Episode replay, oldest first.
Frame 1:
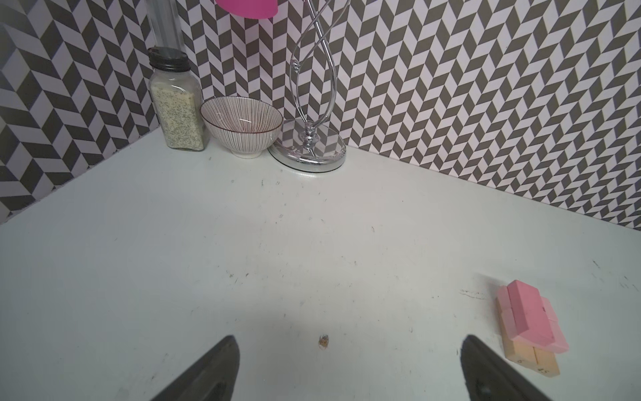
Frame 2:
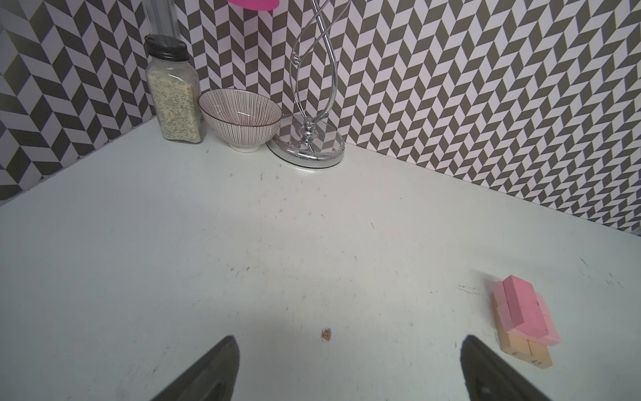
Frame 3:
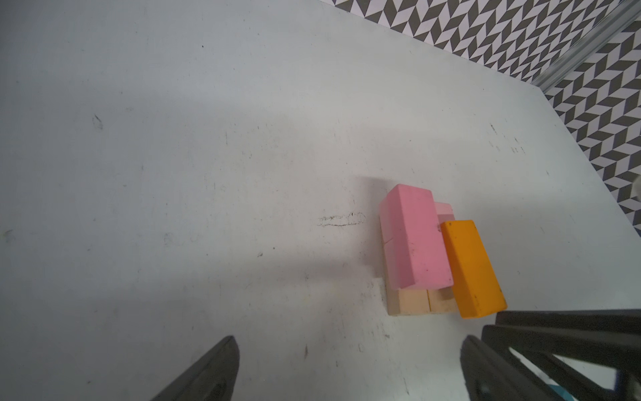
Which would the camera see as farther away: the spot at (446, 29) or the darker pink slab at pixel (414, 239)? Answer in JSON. {"answer": "spot at (446, 29)"}
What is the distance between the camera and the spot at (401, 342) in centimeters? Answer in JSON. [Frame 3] {"answer_cm": 15.0}
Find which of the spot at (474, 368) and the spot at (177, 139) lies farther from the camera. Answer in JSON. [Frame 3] {"answer": "spot at (177, 139)"}
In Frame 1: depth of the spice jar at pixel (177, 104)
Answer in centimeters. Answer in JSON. {"answer_cm": 30.7}
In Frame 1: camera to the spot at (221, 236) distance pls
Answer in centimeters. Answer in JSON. {"answer_cm": 26.4}
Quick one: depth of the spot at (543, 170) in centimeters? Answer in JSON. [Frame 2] {"answer_cm": 51.3}
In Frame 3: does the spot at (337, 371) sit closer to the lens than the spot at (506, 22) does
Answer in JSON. {"answer": true}
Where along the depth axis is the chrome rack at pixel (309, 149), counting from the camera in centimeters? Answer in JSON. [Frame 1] {"answer_cm": 39.7}
